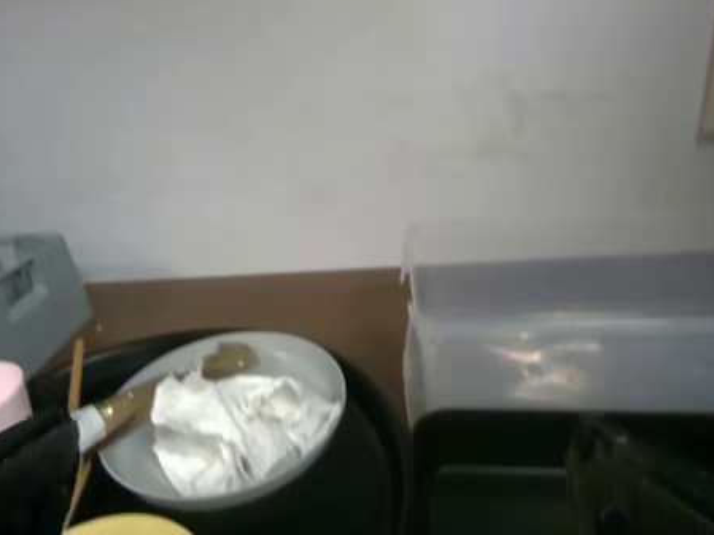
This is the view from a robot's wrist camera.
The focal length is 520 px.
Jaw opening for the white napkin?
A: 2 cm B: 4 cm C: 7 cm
C
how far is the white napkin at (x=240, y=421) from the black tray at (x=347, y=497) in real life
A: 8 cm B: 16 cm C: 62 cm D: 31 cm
A
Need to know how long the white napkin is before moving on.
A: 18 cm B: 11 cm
B
